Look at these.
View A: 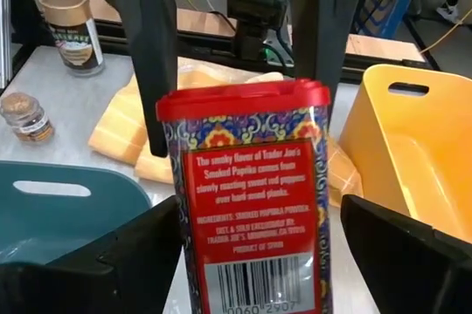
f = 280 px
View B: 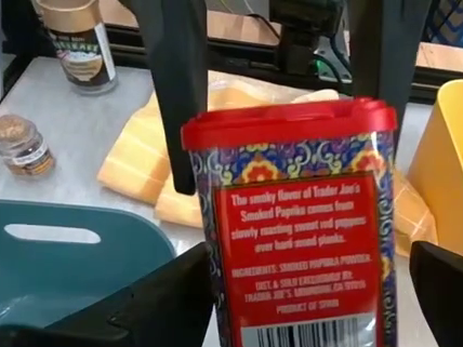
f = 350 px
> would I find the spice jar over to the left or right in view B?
left
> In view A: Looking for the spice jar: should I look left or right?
left
